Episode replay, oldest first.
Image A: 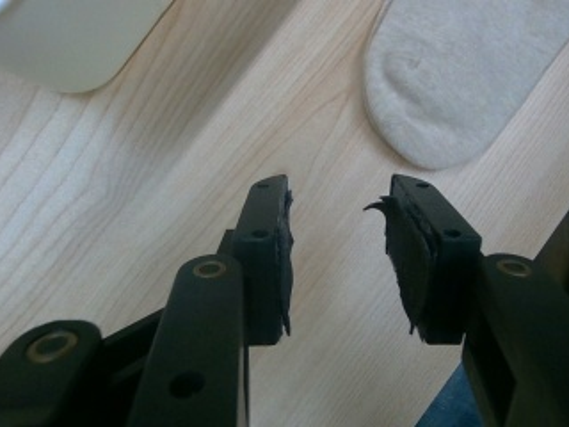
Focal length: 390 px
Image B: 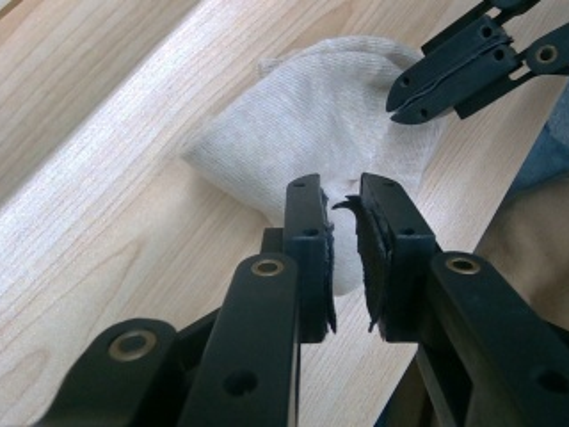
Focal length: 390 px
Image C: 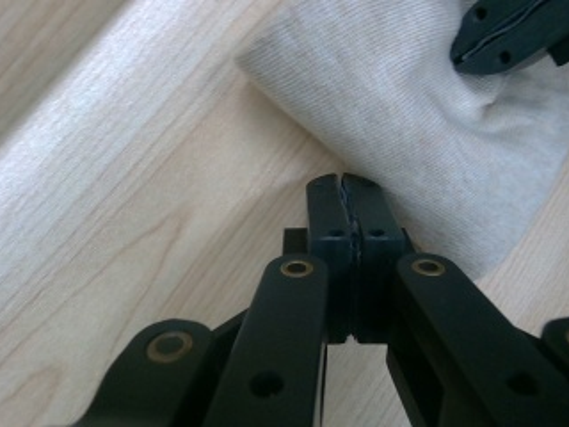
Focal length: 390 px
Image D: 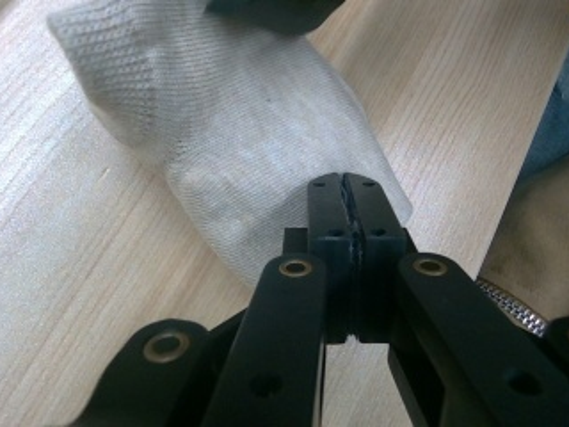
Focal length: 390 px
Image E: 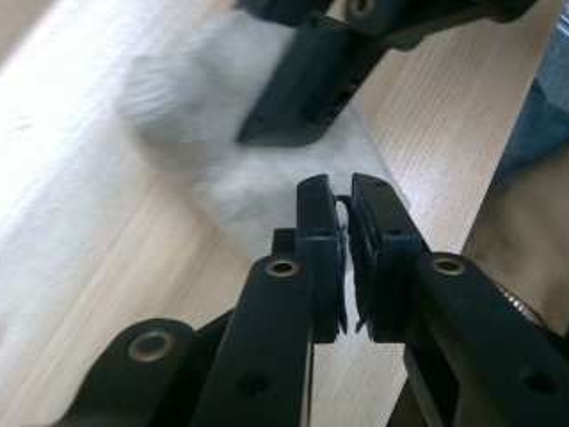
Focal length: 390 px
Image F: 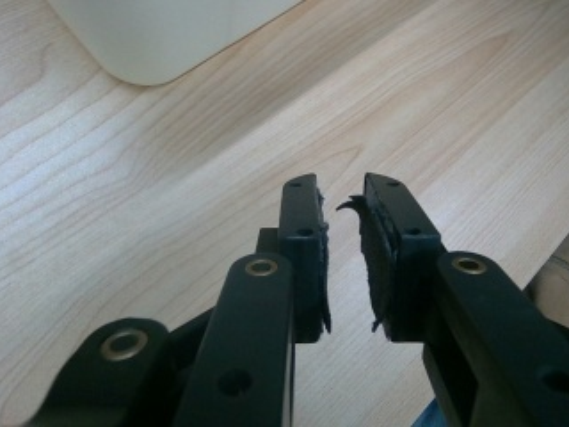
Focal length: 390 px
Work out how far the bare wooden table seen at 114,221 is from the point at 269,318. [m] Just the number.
0.143
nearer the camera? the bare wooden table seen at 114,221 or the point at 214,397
point at 214,397
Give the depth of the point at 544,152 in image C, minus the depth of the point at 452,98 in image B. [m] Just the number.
-0.023
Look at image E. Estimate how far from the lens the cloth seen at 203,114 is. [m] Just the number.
0.129
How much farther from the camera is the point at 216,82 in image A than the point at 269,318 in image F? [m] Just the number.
0.117
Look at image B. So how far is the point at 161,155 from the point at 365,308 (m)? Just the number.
0.107
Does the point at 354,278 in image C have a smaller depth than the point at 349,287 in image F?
Yep
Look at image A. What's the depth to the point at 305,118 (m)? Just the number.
0.180
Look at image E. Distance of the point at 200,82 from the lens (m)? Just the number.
0.130
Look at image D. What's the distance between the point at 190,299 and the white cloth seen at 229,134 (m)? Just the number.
0.054
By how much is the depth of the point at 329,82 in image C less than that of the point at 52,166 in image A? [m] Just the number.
0.099
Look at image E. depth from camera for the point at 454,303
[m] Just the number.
0.055
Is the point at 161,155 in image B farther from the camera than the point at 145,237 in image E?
Yep
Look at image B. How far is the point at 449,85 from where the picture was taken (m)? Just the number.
0.115
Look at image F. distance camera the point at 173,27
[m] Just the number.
0.159
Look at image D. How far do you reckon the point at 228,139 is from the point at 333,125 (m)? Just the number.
0.027
